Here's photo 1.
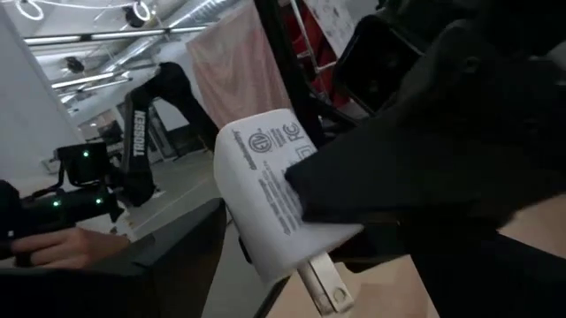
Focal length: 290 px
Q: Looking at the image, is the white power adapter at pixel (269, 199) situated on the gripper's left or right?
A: left
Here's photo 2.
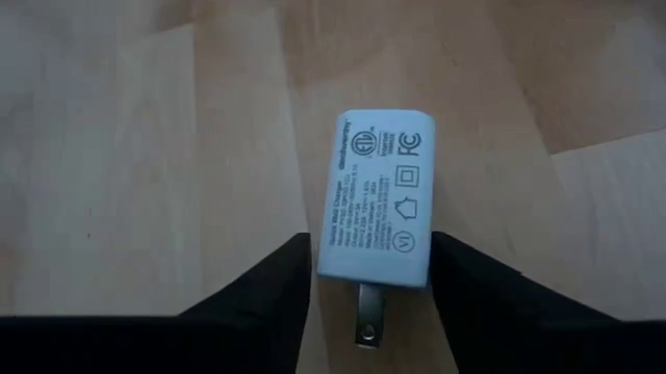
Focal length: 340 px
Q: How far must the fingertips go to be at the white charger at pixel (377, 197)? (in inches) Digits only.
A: 1.3
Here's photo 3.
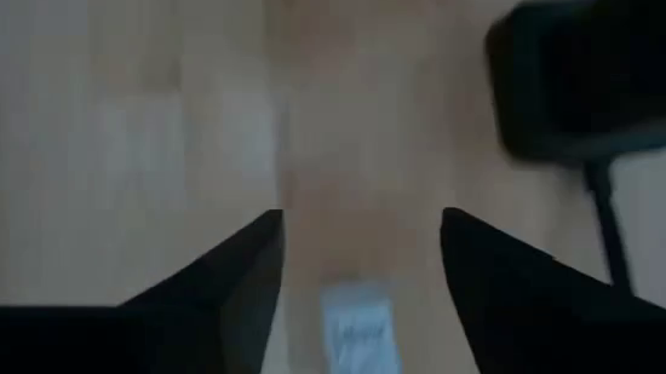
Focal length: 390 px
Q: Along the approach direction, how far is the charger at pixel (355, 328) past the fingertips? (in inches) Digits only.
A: 0.9
